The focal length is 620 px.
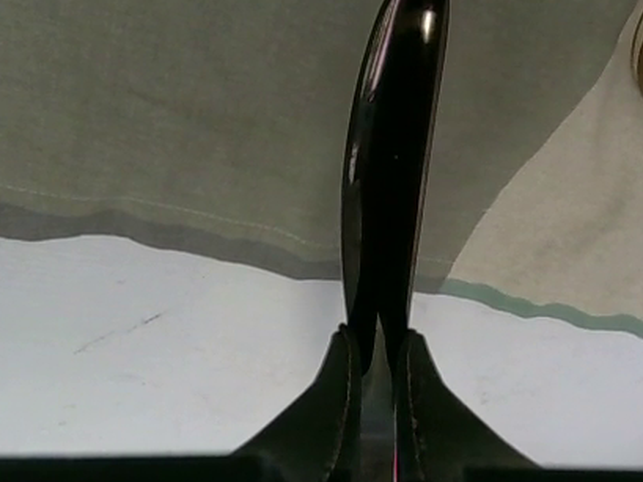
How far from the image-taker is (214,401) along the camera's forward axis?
0.296m

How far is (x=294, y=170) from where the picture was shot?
20.9 centimetres

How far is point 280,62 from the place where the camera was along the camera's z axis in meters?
0.182

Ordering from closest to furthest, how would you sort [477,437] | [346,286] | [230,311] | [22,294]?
[477,437], [346,286], [22,294], [230,311]

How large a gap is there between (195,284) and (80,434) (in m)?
0.108

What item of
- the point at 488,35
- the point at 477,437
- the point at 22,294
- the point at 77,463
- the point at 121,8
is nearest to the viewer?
the point at 77,463

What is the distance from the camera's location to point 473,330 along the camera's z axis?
299mm

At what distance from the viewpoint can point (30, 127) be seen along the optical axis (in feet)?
0.598

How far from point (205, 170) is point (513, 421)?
0.891ft

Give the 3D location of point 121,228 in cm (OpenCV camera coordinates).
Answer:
(-6.7, -0.4, 21.6)

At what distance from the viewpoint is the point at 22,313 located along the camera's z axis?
0.236 metres

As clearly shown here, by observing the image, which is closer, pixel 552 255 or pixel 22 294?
pixel 22 294

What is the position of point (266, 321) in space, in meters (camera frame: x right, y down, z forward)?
(-0.023, 0.035, 0.265)

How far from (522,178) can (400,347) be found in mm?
130

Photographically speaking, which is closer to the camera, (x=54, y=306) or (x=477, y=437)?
(x=477, y=437)

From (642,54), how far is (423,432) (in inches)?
6.89

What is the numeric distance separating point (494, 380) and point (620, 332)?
3.04 inches

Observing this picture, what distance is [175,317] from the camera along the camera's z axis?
0.830 feet

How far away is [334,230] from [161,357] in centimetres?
9.7

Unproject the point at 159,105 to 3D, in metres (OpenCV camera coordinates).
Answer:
(-0.046, -0.039, 0.185)

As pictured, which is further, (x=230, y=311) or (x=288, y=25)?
(x=230, y=311)

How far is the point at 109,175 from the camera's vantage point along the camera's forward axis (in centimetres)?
19.7

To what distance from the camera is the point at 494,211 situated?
241 millimetres
